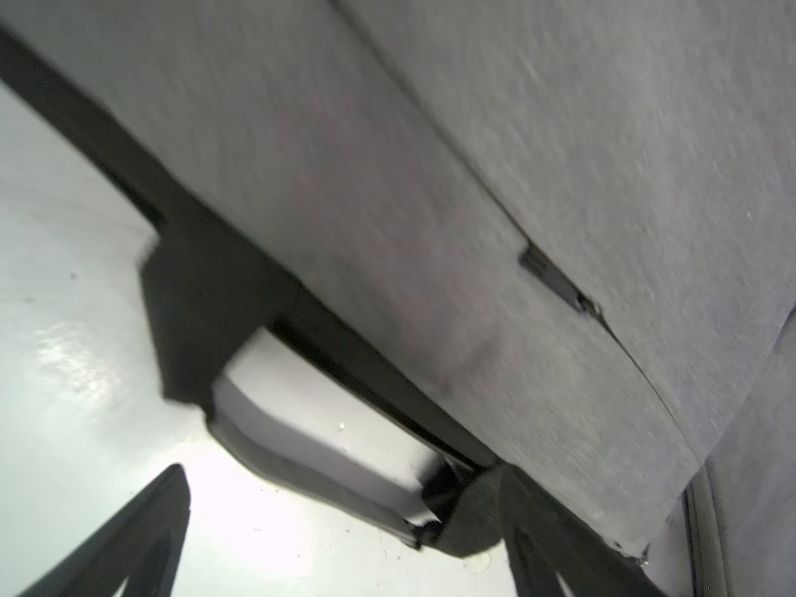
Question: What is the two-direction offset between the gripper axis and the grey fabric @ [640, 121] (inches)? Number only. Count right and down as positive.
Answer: (4.4, -3.4)

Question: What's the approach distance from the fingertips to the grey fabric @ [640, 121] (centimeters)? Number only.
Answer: 8.0

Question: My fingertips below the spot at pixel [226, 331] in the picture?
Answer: yes

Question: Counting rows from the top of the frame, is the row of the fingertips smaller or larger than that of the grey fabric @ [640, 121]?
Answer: larger

